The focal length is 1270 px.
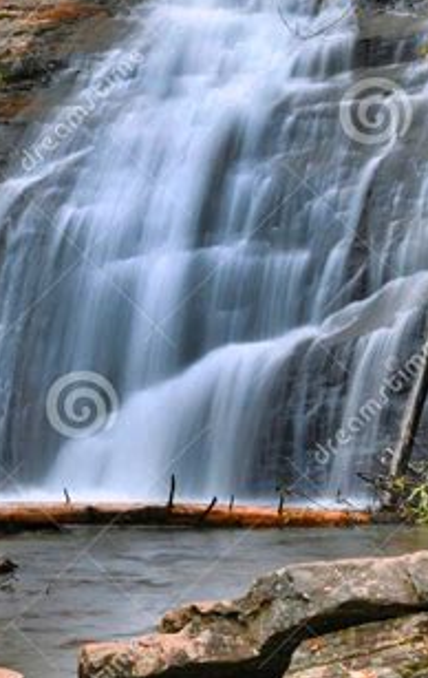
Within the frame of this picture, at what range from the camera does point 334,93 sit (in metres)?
15.6

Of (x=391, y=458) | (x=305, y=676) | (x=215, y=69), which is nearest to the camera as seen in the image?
(x=305, y=676)

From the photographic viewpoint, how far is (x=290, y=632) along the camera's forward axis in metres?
5.39

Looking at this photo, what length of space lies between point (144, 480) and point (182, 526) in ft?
6.53

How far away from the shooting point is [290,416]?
493 inches

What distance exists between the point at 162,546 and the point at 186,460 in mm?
2699

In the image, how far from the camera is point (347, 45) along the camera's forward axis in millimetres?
16386

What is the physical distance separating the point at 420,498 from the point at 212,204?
17.4 feet

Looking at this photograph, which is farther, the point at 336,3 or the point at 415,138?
the point at 336,3

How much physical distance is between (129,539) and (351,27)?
349 inches

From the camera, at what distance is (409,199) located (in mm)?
13663

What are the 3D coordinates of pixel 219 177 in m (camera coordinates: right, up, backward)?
(0.07, 1.93, -15.14)

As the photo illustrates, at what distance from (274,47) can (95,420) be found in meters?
6.24

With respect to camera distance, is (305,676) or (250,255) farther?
(250,255)

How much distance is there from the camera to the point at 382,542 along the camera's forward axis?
9.65m

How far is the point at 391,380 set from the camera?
1206cm

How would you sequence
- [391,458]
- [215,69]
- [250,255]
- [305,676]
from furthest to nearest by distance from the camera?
1. [215,69]
2. [250,255]
3. [391,458]
4. [305,676]

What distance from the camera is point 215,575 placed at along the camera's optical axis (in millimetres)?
9038

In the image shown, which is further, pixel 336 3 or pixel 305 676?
pixel 336 3

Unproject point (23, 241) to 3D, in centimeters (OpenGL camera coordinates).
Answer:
(-221, 113, -1472)

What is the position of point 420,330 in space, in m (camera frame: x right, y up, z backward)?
(1.97, 0.09, -12.13)

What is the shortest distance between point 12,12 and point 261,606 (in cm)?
1456

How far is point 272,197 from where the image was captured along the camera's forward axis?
48.1ft
